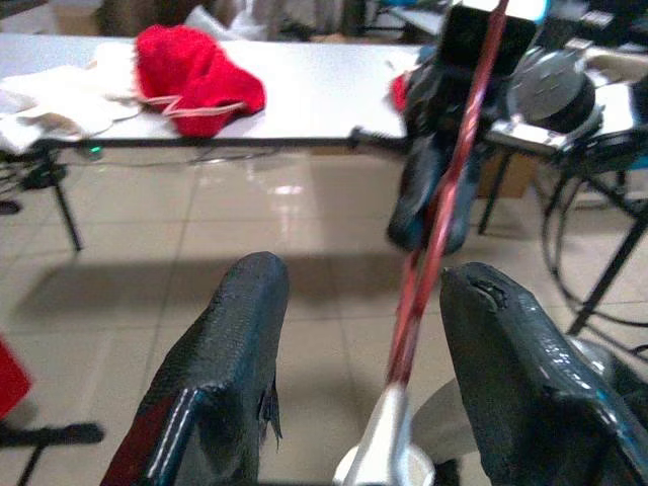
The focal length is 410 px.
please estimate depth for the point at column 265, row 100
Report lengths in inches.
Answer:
29.9
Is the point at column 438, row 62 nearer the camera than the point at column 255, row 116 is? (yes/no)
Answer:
yes
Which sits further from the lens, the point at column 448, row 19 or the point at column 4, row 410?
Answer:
point at column 4, row 410
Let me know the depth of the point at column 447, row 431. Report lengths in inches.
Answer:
21.3
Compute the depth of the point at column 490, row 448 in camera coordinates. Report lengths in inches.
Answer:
2.9
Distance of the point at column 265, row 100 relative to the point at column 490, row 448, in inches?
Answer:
30.1
